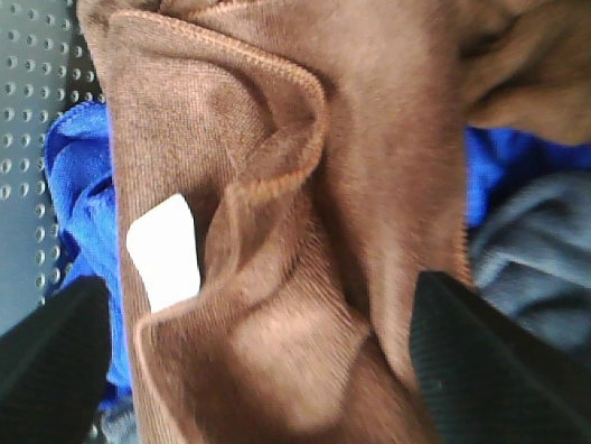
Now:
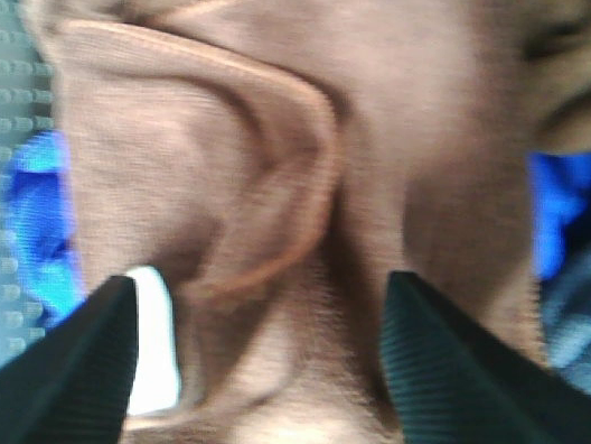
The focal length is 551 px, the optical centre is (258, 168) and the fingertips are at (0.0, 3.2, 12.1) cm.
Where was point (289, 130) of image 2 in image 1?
[287, 104]
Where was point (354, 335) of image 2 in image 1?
[329, 253]
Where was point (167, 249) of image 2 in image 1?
[184, 190]
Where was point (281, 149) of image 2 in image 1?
[280, 118]
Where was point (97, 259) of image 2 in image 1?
[131, 194]
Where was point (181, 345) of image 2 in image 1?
[201, 253]
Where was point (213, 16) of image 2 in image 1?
[230, 15]
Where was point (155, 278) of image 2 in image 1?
[183, 203]
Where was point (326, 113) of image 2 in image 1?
[316, 92]
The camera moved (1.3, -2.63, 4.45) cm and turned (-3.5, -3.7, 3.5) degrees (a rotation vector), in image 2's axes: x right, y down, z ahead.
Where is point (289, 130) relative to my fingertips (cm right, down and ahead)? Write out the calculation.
Same point in image 1: (287, 104)
Lens distortion: small
Corrected for the turn = (287, 104) rotated by (3.5, 3.7, -3.5) degrees = (318, 66)
Shift in y = 66 - 130 = -64 px
Pixels from centre = 66 - 168 = -102 px
Depth = (focal length × move down - pixels from centre × move ahead) / shift = (551 × (-2.63) - (-102) × 4.45) / (-64) = (-1449.13 - (-453.9)) / (-64) = -995.23 / (-64) = 15.6 cm
Right of the camera = (x - centre x) × depth / focal length = (289 - 258) × 15.6 / 551 = 0.9 cm
Down from the camera = (y - centre y) × depth / focal length = (130 - 168) × 15.6 / 551 = -1.1 cm
From the fingertips = (right, down, depth) - fingertips = (0.9, -1.1, 15.6) - (0.0, 3.2, 12.1) = (0.9, -4.3, 3.5) cm
Between the fingers? no
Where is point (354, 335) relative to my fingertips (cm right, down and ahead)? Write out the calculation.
Same point in image 1: (329, 253)
Lens distortion: small
Corrected for the turn = (329, 253) rotated by (3.5, 3.7, -3.5) degrees = (369, 214)
Shift in y = 214 - 335 = -121 px
Pixels from centre = 214 - 168 = 46 px
Depth = (focal length × move down - pixels from centre × move ahead) / shift = (551 × (-2.63) - 46 × 4.45) / (-121) = (-1449.13 - 204.7) / (-121) = -1653.83 / (-121) = 13.7 cm
Right of the camera = (x - centre x) × depth / focal length = (354 - 258) × 13.7 / 551 = 2.4 cm
Down from the camera = (y - centre y) × depth / focal length = (335 - 168) × 13.7 / 551 = 4.2 cm
From the fingertips = (right, down, depth) - fingertips = (2.4, 4.2, 13.7) - (0.0, 3.2, 12.1) = (2.4, 1.0, 1.6) cm
Between the fingers? maybe
